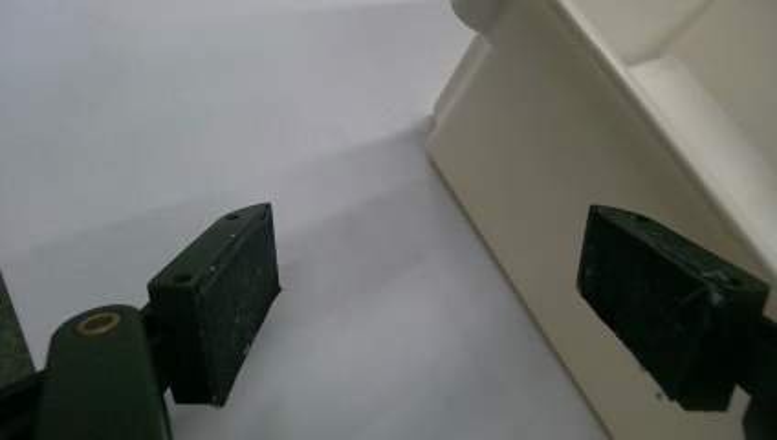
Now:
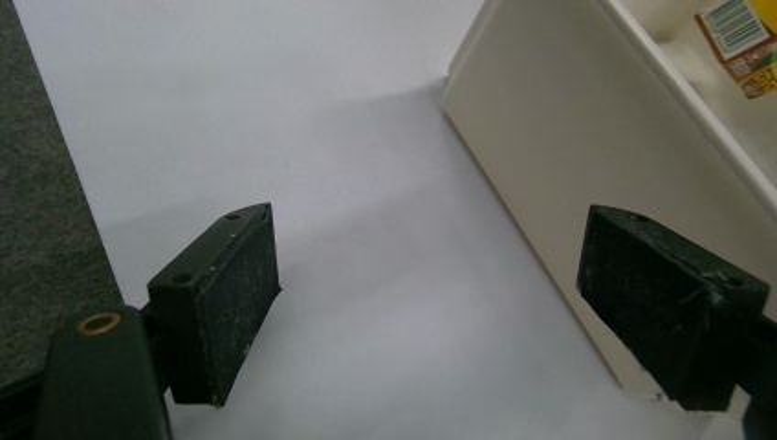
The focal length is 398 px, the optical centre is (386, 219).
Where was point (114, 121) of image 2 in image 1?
[51, 192]
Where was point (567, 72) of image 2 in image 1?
[566, 133]
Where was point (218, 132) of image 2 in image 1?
[176, 197]
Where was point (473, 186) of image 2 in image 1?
[462, 237]
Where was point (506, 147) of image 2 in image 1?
[498, 201]
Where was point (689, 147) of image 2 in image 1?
[706, 233]
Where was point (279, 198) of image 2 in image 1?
hidden
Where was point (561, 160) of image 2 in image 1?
[559, 223]
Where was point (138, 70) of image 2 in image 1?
[81, 127]
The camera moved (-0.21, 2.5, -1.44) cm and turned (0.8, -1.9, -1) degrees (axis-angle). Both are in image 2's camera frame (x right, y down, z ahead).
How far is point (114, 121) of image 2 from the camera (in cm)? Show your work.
In image 1: (51, 192)
Lens distortion: small
With the camera's turn undone = (51, 192) rotated by (-0.8, 1.9, 1) degrees = (74, 193)
Shift in y = 193 - 121 = 72 px
Pixels from centre = 193 - 219 = -26 px
Depth = (focal length * move down - pixels from centre * move ahead) / shift = (398 * 2.5 - (-26) * (-1.44)) / 72 = (995 - 37.44) / 72 = 957.56 / 72 = 13.3 cm
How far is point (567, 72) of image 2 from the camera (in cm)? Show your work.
In image 1: (566, 133)
Lens distortion: small
With the camera's turn undone = (566, 133) rotated by (-0.8, 1.9, 1) degrees = (583, 141)
Shift in y = 141 - 72 = 69 px
Pixels from centre = 141 - 219 = -78 px
Depth = (focal length * move down - pixels from centre * move ahead) / shift = (398 * 2.5 - (-78) * (-1.44)) / 69 = (995 - 112.32) / 69 = 882.68 / 69 = 12.8 cm
